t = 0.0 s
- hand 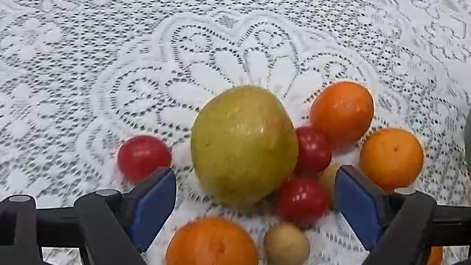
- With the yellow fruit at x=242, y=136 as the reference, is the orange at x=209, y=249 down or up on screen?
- Down
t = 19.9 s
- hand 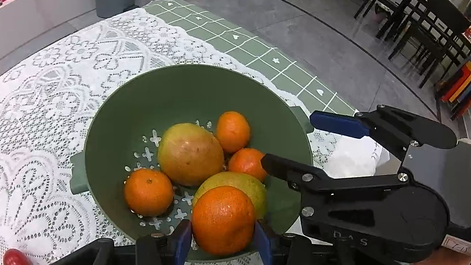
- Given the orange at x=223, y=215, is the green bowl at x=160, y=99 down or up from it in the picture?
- Up
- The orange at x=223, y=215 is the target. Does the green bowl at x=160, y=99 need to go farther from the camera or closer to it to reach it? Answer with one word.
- Closer
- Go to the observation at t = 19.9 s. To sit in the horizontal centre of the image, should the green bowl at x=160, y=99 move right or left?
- Right
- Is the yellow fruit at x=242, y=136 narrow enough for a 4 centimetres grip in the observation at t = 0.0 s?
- No
